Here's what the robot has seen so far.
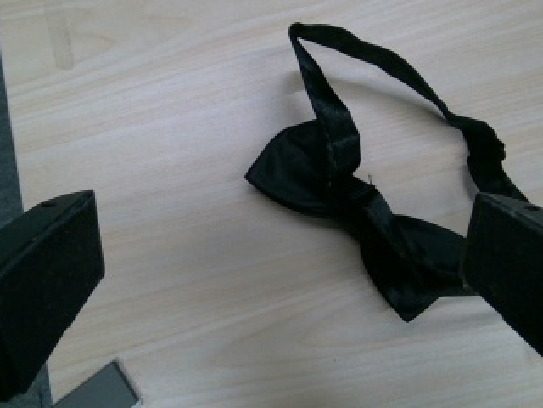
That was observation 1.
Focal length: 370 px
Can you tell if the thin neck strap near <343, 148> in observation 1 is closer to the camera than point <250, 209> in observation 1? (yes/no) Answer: yes
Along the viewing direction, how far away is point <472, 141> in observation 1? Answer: 0.180 metres
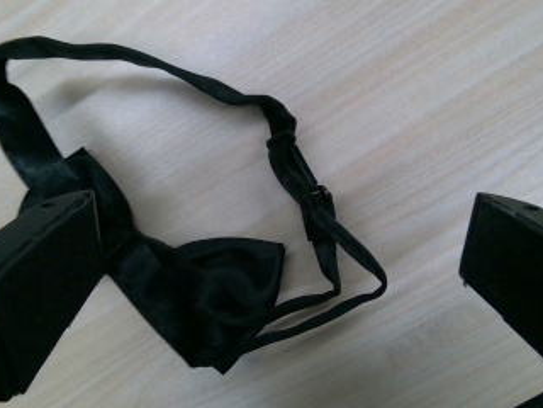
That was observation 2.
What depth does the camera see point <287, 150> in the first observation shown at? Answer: 0.168 metres
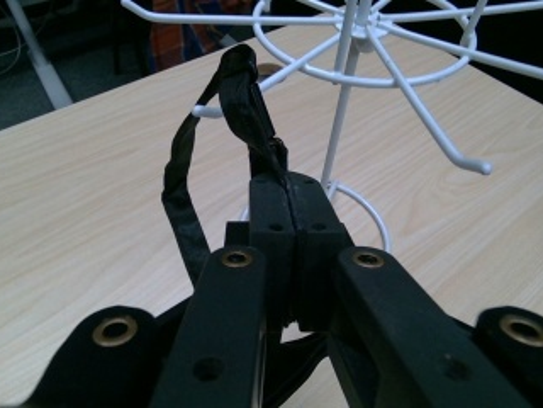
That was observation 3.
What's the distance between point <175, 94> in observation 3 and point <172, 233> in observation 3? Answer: 0.209 metres
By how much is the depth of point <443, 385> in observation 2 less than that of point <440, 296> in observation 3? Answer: 0.177 metres
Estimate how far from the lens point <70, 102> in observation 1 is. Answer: 0.179 metres
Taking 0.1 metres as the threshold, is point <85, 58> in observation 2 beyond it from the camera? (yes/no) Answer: yes
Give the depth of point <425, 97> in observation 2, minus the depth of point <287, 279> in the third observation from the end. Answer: -0.031 metres
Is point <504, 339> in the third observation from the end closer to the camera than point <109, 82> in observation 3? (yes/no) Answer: yes
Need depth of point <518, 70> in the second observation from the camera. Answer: 0.136 metres
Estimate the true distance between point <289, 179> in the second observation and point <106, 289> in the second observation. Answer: 0.083 metres
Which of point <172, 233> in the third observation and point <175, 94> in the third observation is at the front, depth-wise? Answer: point <172, 233> in the third observation
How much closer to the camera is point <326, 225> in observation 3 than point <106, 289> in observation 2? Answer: 0.051 metres
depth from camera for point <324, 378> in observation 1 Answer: 0.162 metres
